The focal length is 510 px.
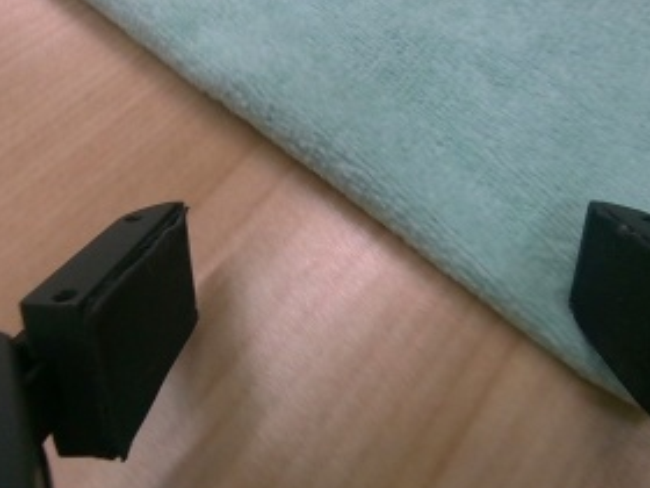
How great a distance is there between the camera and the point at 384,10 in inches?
4.79

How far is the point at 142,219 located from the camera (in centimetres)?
8.4

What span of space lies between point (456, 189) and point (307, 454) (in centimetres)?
5.9

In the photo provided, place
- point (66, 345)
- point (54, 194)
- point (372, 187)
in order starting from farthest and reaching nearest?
point (54, 194) → point (372, 187) → point (66, 345)

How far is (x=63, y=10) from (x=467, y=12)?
0.112 metres

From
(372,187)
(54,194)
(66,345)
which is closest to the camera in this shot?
(66,345)

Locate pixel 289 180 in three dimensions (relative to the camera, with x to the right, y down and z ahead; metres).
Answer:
(-0.008, -0.015, 0.119)

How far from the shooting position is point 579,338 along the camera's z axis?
9.0 cm

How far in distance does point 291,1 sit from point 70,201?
2.83 inches

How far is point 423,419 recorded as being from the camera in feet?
0.319

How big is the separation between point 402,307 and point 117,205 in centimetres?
7.0

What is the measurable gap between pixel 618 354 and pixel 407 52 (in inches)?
3.04

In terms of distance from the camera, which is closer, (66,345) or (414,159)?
(66,345)

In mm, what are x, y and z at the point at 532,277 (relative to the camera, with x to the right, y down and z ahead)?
(38, 6, 91)

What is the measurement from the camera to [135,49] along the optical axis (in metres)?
0.138

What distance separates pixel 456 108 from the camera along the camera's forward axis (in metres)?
0.106

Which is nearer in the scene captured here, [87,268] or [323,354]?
[87,268]

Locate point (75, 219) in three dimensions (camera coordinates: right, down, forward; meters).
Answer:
(-0.058, -0.006, 0.120)

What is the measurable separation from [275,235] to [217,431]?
1.66 inches

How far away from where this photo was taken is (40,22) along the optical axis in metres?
0.145

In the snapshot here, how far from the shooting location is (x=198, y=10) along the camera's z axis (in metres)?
0.124

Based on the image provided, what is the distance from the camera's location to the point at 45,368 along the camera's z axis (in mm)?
65

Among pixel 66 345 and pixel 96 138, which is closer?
pixel 66 345
